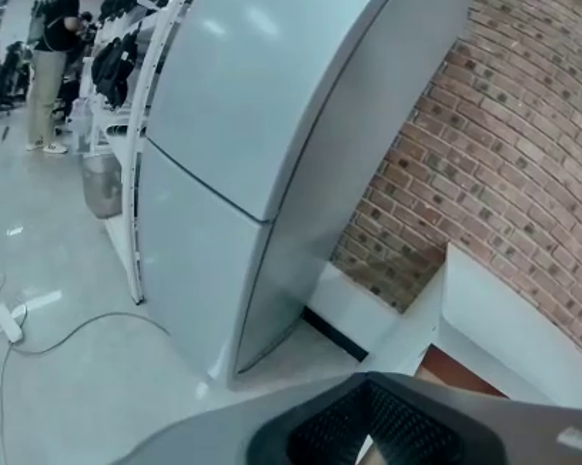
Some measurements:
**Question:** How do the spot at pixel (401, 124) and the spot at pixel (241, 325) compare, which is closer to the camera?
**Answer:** The spot at pixel (241, 325).

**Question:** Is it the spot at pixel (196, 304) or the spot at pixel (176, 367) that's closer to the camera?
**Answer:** The spot at pixel (196, 304).

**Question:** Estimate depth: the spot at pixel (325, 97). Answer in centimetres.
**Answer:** About 30.9 centimeters.

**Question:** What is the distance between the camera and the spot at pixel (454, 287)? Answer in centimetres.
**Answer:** About 31.1 centimeters.

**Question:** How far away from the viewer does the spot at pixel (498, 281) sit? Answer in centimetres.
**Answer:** About 51.0 centimeters.

